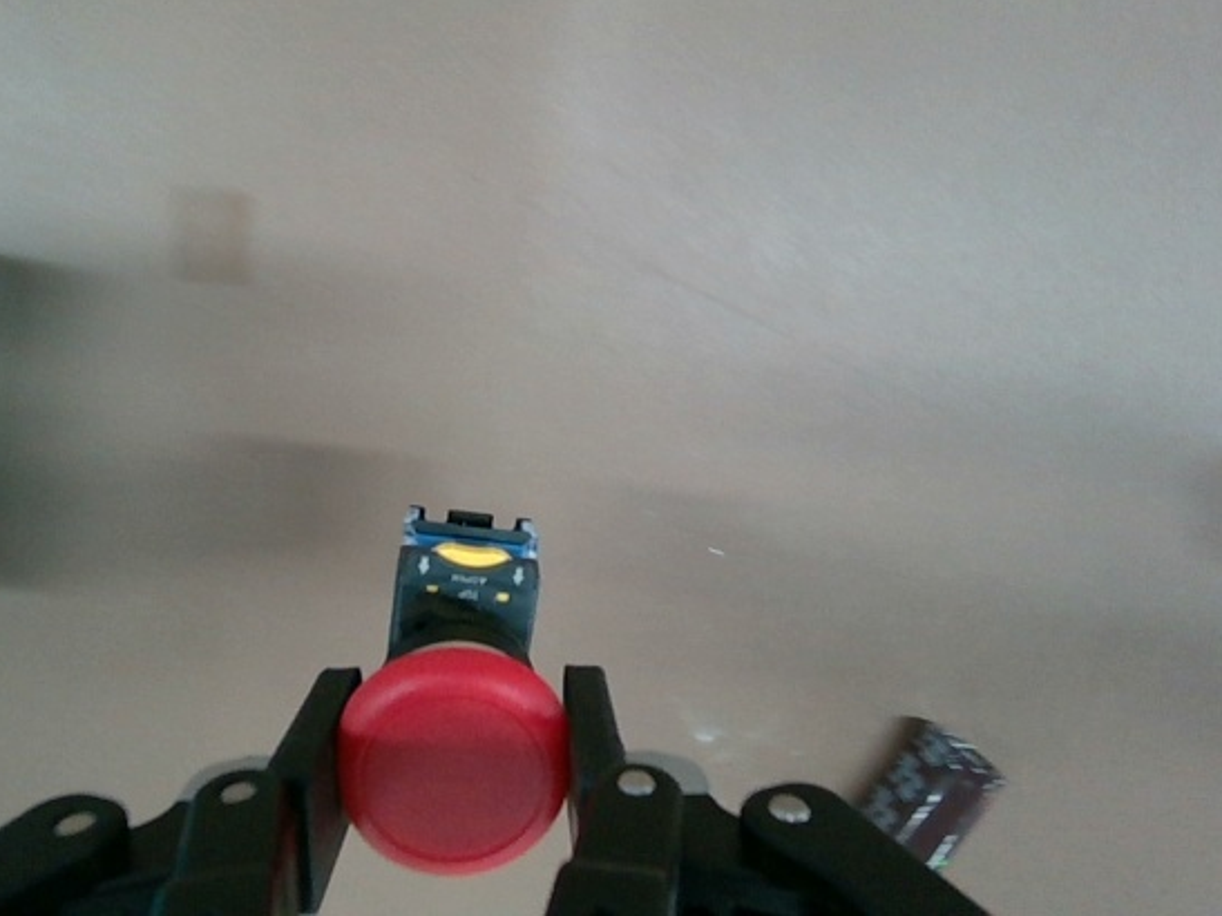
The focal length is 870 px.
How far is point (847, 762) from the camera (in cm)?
32.5
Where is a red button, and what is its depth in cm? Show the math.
Pixel: (452, 736)
Edges: (452, 649), (452, 874)
Size in the image = 874 - 649 = 225 px
Physical size: about 3.6 cm
Distance from the camera = focal length * physical size / size in the image = 870 * 3.6 / 225 = 13.9 cm
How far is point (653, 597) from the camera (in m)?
0.308
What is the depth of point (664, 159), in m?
0.282
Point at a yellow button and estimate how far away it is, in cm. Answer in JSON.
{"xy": [468, 557], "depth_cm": 17.0}
